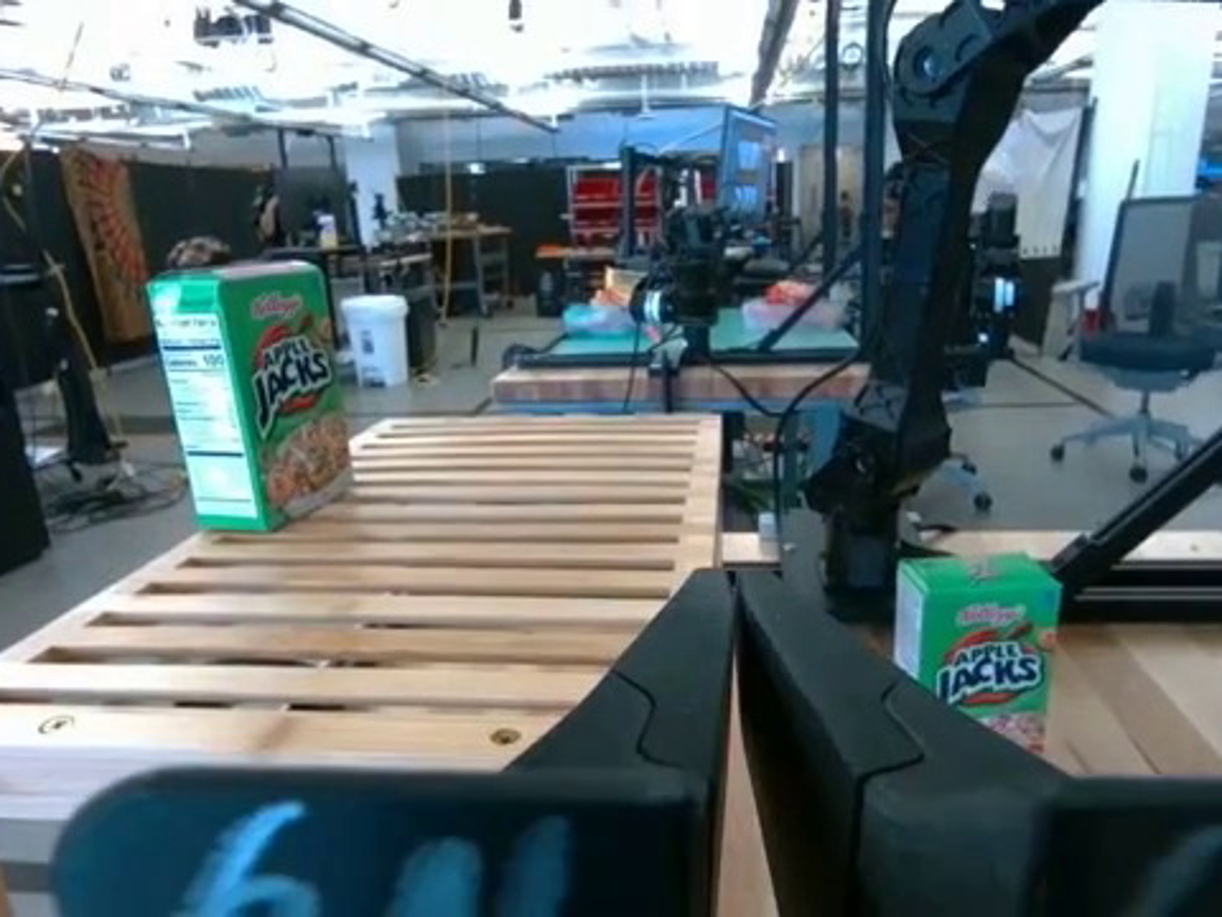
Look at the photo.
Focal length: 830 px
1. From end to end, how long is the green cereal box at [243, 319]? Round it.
Approx. 12cm.
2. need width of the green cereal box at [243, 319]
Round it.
Approx. 8cm.
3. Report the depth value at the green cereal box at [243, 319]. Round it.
Approx. 37cm.
